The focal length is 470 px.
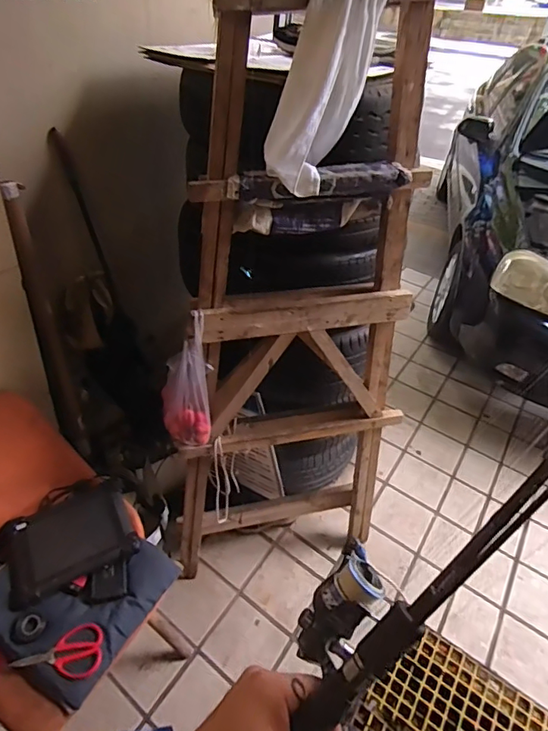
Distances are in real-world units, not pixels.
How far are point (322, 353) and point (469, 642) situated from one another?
1.07 meters

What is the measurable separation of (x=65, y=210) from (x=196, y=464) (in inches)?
32.69

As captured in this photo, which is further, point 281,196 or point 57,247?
point 57,247

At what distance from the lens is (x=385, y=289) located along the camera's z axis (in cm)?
128.1

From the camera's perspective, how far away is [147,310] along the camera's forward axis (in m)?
1.63

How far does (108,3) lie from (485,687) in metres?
2.18

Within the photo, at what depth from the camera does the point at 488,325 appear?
2.30m

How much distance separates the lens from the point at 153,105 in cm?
135.0

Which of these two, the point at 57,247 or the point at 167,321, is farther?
the point at 167,321

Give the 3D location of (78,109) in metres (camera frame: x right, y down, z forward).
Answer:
(-0.519, -0.679, 1.154)

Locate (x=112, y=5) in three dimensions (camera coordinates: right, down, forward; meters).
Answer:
(-0.419, -0.938, 1.112)

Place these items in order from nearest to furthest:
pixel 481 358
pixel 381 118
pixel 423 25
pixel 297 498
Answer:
pixel 423 25
pixel 381 118
pixel 297 498
pixel 481 358

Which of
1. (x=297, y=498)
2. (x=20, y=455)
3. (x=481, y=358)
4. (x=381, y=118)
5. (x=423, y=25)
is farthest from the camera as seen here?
(x=481, y=358)

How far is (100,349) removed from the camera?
5.201 ft

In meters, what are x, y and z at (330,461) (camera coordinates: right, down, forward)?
(0.210, 0.359, 1.903)

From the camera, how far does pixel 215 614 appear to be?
1.61m

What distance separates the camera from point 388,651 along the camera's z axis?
1.230 feet

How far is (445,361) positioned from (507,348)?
1.858ft

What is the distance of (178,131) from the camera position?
143.9 cm

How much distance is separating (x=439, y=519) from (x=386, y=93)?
60.43 inches

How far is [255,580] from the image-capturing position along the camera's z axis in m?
1.71

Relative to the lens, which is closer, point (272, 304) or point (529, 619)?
point (272, 304)

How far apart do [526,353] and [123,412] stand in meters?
1.73
